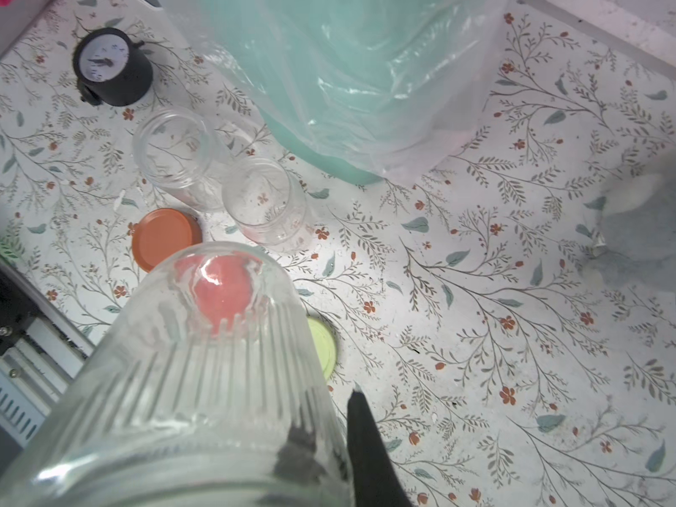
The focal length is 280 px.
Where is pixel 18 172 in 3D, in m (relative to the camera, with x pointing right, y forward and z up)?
(-0.463, 0.398, 0.109)

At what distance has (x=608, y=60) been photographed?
39.0 centimetres

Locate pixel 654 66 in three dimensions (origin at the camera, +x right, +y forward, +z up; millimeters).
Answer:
(429, 387, 236)

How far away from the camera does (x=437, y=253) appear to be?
1.178 feet

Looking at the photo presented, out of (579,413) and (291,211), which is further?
(579,413)

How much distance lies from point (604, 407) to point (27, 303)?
71.0 centimetres

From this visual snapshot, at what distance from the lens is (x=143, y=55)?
1.308 feet

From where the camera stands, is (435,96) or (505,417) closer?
(435,96)

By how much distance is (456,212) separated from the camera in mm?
366

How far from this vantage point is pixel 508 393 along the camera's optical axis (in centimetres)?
33.2

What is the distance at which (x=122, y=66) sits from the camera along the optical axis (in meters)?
0.374

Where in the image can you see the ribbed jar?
(203,395)

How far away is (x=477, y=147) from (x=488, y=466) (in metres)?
0.357

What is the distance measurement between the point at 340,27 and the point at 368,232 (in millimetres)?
246

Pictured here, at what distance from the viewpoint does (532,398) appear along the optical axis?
0.331 meters

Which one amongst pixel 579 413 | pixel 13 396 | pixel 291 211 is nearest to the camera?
pixel 291 211

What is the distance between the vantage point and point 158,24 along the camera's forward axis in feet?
1.402

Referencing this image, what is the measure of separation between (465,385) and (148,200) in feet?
1.521
